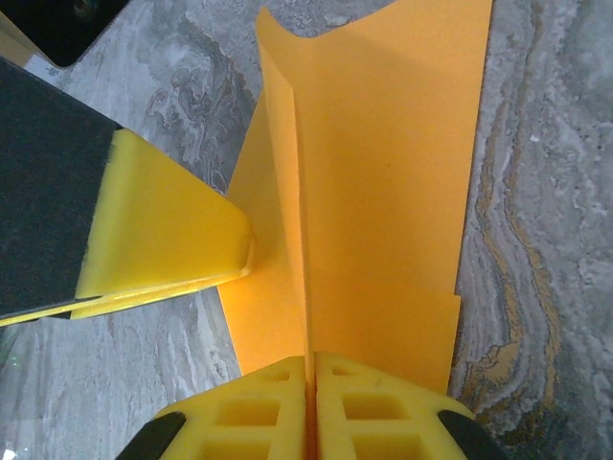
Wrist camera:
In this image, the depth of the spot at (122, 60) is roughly 34 cm.
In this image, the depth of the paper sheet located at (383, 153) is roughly 12 cm.
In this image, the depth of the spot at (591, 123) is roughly 8 cm.
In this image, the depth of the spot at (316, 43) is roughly 15 cm.
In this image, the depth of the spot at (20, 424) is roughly 26 cm.
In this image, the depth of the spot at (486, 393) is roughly 8 cm.
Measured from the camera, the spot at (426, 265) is 10 cm away.
